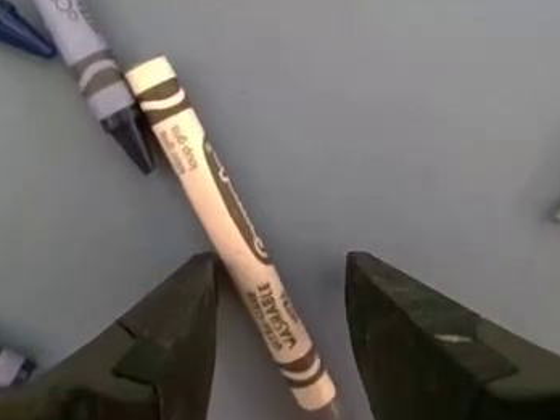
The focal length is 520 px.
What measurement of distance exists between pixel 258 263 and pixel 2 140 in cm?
5.5

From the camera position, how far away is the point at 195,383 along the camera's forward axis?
0.08m

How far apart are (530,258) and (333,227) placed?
0.148ft

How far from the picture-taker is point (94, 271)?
103mm

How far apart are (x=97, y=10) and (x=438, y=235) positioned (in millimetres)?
83

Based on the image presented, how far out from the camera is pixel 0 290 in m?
0.10

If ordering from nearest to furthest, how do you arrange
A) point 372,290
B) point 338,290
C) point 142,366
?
point 142,366
point 372,290
point 338,290

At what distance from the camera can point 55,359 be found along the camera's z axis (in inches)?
4.12

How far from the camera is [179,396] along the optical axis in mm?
70

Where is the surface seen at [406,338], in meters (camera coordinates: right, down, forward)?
(0.018, 0.019, 0.078)

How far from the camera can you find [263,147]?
0.347 feet

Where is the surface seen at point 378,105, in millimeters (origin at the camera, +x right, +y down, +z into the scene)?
(20, -21, 109)

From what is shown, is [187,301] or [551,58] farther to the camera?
[551,58]

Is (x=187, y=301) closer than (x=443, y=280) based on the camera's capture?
Yes

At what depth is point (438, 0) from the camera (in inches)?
4.24

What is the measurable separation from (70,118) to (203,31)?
0.03 metres

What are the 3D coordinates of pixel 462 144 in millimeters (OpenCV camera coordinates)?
(38, -14, 113)

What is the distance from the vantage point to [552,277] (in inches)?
4.82

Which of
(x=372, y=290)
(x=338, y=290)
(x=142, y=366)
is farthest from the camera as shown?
(x=338, y=290)

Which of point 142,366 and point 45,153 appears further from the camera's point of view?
point 45,153

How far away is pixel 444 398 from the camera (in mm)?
69

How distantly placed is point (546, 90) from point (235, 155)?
2.64 inches
